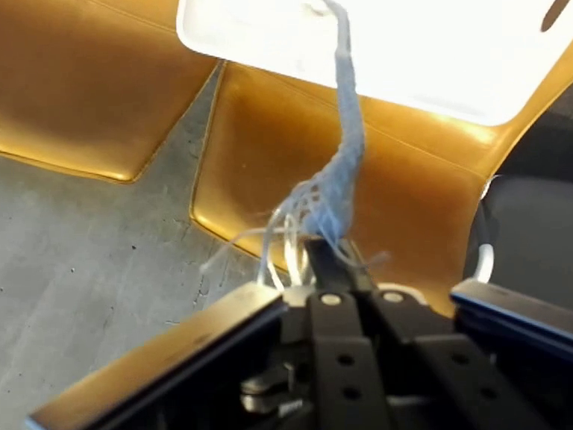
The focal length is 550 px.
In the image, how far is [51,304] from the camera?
0.607 m

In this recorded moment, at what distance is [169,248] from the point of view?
72.5cm

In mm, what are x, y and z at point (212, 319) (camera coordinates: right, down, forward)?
(-16, 23, 118)

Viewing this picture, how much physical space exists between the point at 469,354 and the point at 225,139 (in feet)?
2.008

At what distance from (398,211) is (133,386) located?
67.1 cm

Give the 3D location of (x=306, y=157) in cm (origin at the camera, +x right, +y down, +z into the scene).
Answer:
(2.5, -7.8, 73.9)

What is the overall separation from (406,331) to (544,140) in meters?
1.665

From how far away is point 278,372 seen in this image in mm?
125

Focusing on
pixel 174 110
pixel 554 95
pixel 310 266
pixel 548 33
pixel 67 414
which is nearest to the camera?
pixel 67 414

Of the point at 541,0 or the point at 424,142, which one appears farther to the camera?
the point at 424,142

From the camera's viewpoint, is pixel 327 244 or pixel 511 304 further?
pixel 327 244

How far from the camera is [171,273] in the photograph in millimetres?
701

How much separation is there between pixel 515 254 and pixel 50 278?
3.351ft

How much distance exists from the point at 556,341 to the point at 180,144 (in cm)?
80.5

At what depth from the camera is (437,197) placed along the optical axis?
77.3 cm

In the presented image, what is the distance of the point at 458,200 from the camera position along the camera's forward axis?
780 millimetres

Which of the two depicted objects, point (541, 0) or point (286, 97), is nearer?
point (541, 0)

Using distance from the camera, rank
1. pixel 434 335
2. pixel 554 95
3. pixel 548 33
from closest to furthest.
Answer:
pixel 434 335 < pixel 548 33 < pixel 554 95

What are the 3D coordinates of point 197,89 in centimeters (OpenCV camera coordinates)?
(-11.4, -15.9, 68.9)

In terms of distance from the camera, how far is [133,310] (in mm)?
643

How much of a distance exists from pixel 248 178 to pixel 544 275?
0.915m

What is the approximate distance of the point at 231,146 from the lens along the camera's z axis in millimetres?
692

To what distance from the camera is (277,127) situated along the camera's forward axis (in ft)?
2.431
